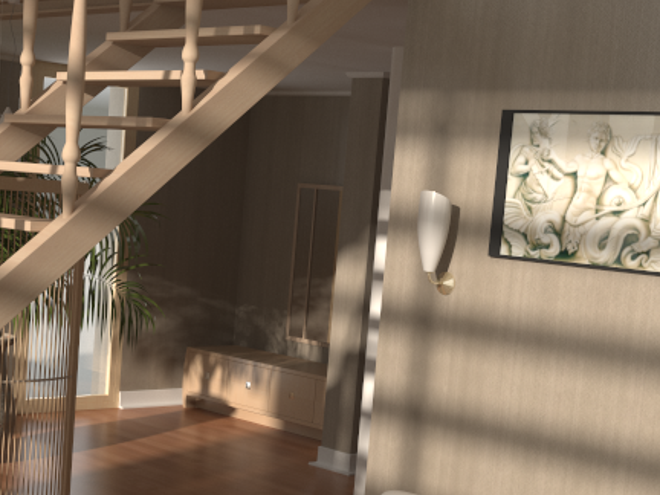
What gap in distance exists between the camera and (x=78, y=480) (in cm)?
734

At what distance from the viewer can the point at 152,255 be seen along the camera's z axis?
9.91 meters

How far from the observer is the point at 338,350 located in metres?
8.25

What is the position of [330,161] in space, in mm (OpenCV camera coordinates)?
(3, -617, 9848)

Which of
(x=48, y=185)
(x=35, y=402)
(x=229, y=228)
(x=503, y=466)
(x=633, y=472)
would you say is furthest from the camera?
(x=229, y=228)

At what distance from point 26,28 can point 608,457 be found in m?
2.52

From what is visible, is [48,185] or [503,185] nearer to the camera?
[503,185]

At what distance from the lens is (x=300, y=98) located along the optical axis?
33.1ft

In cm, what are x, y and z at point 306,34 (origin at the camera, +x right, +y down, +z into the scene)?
(-8, -70, 457)

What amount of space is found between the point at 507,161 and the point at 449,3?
625 mm

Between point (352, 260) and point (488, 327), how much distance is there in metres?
3.62

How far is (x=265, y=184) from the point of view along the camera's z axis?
1034cm

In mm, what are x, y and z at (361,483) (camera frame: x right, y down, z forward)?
(157, 1179, 6715)

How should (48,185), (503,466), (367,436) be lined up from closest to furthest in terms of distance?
(503,466)
(48,185)
(367,436)

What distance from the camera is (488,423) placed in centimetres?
459

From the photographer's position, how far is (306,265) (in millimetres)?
9975

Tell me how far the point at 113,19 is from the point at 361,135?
7.17 ft

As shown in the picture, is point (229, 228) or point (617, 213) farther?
point (229, 228)

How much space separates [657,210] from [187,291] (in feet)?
20.9

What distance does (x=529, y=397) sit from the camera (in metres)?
4.47

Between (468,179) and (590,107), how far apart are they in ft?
1.72

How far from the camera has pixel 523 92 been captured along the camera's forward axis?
4.54 metres

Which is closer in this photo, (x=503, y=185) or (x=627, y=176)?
(x=627, y=176)
